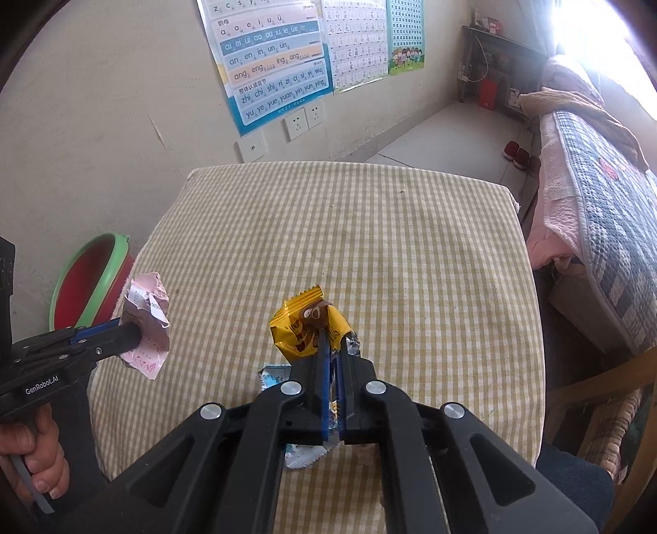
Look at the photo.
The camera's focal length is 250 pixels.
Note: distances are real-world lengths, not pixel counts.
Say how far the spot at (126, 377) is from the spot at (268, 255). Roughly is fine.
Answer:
0.24 m.
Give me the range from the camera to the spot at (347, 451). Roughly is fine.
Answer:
0.17 m.
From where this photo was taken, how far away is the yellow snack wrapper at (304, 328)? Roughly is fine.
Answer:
0.13 m.
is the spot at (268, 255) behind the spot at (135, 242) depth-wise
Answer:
Nope.
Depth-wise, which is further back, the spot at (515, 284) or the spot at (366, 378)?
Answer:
The spot at (515, 284).
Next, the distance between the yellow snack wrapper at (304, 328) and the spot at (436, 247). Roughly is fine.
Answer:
0.20 m.
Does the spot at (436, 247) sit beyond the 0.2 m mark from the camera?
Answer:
Yep.
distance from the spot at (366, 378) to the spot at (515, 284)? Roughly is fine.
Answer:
0.24 m.
